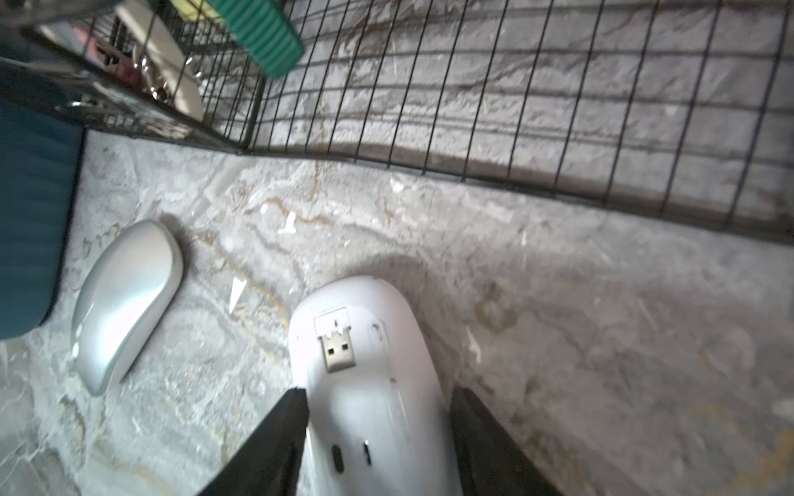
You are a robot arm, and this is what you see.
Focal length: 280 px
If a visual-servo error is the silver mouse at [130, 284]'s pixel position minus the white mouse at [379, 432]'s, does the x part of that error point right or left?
left
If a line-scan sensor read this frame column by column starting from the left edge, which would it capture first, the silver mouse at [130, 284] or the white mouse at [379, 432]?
the silver mouse
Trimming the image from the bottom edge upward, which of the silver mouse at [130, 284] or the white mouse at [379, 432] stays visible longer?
the silver mouse
